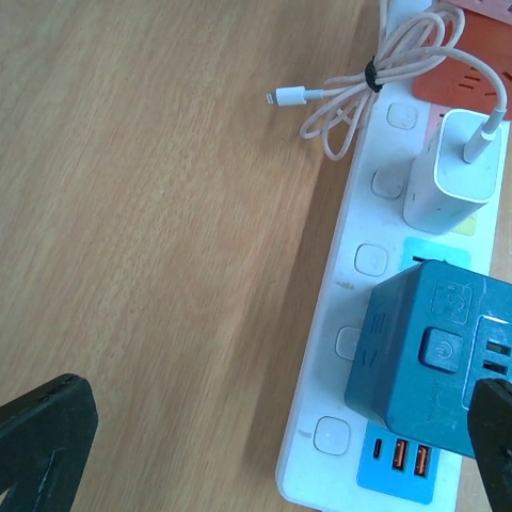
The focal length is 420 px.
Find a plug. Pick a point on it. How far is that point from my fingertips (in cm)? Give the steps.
Where the fingertips would meet: pixel (283, 400), depth ≈ 9.5 cm
Plug: pixel (448, 187), depth ≈ 17.1 cm
Forward = object depth - fingertip depth = 17.1 - 9.5 = 7.6 cm
Right of the fingertips ≈ 6.8 cm
Down from the fingertips ≈ -6.1 cm
Straight-line distance = √(forward² + right² + down²) = √(7.6² + 6.8² + (-6.1)²) = 11.9 cm
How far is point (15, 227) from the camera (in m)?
0.236
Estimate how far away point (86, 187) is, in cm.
24.3
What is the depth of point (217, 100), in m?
0.259
